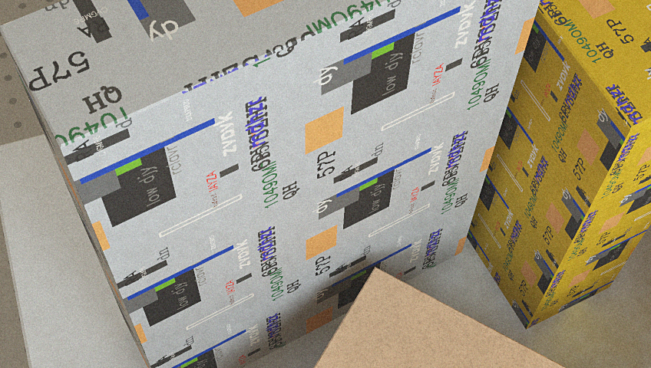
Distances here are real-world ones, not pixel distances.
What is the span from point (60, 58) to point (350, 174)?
0.160 metres

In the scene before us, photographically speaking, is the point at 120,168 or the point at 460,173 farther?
the point at 460,173

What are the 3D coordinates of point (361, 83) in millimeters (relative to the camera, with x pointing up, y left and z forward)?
(40, -14, 406)

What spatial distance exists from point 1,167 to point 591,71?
0.407 m

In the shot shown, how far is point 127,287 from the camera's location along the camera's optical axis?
1.454ft

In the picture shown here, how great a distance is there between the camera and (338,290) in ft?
1.922

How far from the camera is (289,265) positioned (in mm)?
518

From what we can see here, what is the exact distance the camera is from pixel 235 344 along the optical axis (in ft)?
1.866

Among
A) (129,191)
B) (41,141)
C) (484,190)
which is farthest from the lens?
(41,141)

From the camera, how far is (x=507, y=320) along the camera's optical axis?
2.048ft

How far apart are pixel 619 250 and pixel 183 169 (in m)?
0.290

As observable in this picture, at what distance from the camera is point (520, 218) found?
55.9 centimetres

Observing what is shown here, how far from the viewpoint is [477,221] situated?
2.040ft

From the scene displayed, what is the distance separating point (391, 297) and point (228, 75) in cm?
21.8

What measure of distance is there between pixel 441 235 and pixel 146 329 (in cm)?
19.5

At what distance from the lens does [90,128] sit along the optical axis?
340mm

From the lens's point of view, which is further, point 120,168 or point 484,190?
point 484,190

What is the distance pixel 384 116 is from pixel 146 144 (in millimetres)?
120

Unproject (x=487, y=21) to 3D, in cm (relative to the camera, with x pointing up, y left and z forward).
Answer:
(6.7, -6.7, 41.8)

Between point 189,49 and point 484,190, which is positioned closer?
point 189,49

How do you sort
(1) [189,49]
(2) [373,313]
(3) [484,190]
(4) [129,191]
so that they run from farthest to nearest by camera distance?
(3) [484,190] > (2) [373,313] > (4) [129,191] > (1) [189,49]

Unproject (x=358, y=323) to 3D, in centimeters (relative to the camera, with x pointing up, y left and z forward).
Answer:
(-7.3, -1.7, 52.8)

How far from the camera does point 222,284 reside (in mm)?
493
